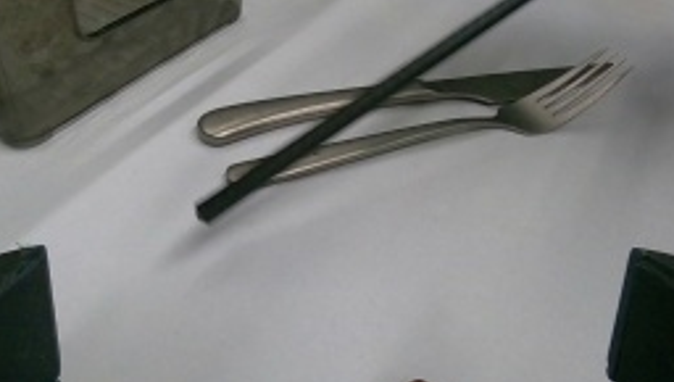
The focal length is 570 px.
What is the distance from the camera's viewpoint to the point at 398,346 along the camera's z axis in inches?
6.87

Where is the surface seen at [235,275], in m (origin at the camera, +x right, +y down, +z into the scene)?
(-0.033, 0.028, 0.184)

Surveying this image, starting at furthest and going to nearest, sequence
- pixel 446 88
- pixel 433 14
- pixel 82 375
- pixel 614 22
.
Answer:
1. pixel 614 22
2. pixel 433 14
3. pixel 446 88
4. pixel 82 375

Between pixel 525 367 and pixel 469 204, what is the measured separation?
72 millimetres

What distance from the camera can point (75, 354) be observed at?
15.3 cm

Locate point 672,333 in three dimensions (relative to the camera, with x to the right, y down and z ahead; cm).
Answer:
(4.2, 1.8, 7.4)

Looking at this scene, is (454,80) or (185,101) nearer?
(185,101)

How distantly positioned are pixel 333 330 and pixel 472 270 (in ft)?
0.191

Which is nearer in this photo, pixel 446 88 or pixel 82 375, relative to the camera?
pixel 82 375

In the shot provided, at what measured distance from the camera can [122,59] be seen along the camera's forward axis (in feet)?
0.778

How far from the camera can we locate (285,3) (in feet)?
1.088

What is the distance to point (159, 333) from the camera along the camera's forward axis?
0.535 feet

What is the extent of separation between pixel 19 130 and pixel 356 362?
0.492ft

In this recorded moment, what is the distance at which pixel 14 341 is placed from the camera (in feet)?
0.229

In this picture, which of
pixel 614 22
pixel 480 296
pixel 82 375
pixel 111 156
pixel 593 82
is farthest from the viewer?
pixel 614 22

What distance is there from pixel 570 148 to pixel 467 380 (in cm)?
13.8

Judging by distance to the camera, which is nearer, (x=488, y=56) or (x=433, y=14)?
(x=488, y=56)

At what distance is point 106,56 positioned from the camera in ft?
0.749

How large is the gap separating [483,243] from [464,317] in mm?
36

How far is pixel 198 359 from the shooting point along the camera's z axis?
0.159m

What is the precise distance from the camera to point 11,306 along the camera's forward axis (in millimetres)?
69

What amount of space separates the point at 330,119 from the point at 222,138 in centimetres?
5.0

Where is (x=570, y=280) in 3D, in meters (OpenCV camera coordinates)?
(0.081, 0.032, 0.206)
